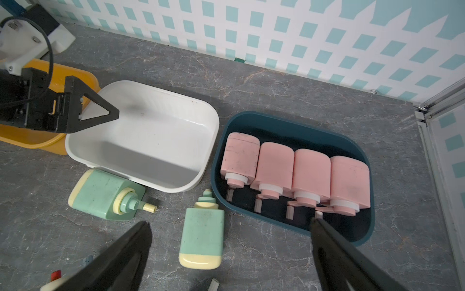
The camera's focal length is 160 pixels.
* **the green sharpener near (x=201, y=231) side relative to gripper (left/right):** Left.
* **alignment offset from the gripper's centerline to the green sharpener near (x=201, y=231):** 4cm to the left; 10cm down.
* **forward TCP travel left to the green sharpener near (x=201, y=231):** 8cm.
